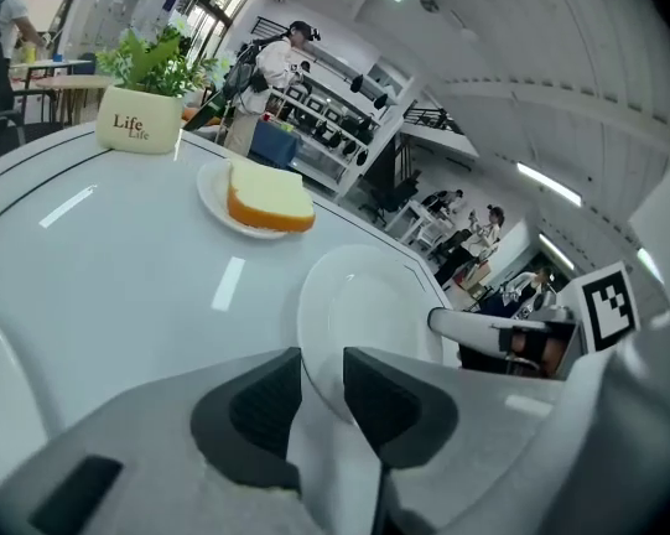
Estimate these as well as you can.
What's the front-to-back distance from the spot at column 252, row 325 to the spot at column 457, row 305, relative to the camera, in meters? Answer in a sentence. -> The front-to-back separation from the spot at column 252, row 325 back to the spot at column 457, row 305 is 3.34 m.
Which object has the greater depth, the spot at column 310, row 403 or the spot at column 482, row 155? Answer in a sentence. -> Between the spot at column 310, row 403 and the spot at column 482, row 155, the more distant from the lens is the spot at column 482, row 155.
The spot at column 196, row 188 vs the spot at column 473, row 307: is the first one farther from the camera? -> No.
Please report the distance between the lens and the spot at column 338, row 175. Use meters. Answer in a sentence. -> The spot at column 338, row 175 is at a depth of 3.44 m.
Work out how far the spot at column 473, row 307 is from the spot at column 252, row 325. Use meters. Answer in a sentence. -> The spot at column 473, row 307 and the spot at column 252, row 325 are 4.57 m apart.
